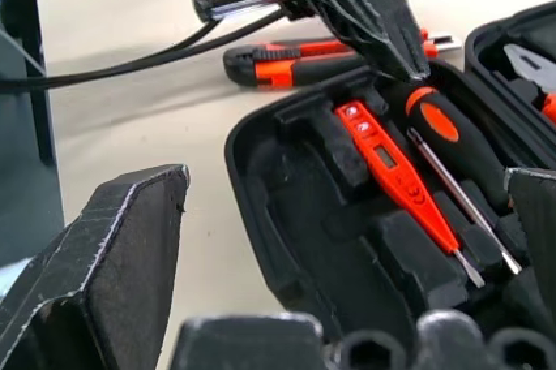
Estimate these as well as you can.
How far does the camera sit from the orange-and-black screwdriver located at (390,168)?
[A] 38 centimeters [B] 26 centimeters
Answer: B
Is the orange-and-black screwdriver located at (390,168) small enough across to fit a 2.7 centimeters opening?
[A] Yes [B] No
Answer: A
